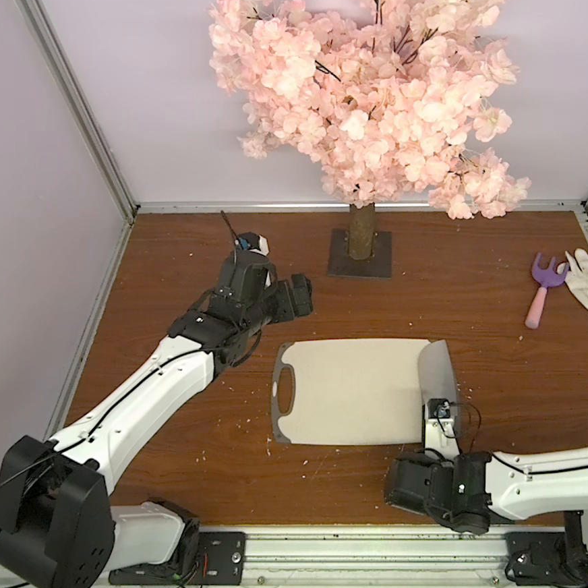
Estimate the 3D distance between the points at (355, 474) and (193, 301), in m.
0.434
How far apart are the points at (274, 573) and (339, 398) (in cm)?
28.9
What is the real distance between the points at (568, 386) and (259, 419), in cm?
58.8
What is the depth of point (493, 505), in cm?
55.4
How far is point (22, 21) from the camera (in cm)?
87.4
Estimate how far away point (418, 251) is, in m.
1.137
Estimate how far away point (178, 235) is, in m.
1.202
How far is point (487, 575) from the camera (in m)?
0.740
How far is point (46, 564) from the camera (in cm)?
41.6
